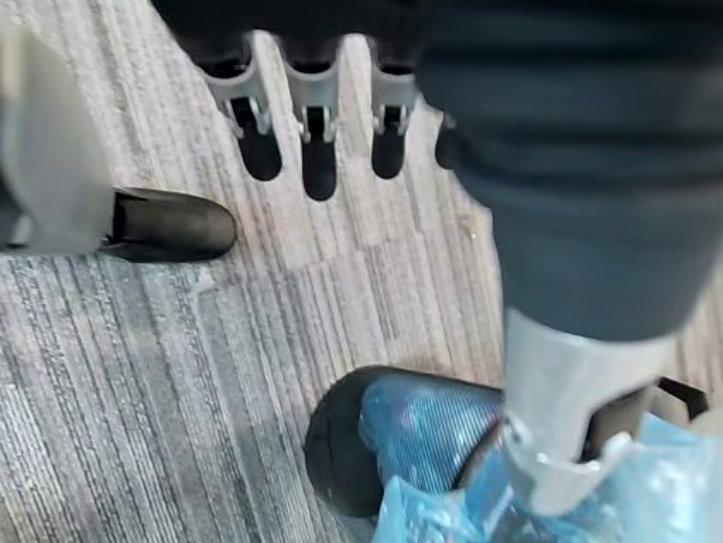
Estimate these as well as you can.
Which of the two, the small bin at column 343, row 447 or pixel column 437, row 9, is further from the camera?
the small bin at column 343, row 447
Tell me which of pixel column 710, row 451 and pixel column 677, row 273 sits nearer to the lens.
Looks like pixel column 677, row 273.
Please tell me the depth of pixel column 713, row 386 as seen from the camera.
Maybe 89.3 centimeters.
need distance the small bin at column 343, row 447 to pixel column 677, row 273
~44.0 centimeters
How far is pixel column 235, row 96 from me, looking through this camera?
13.0 centimeters.
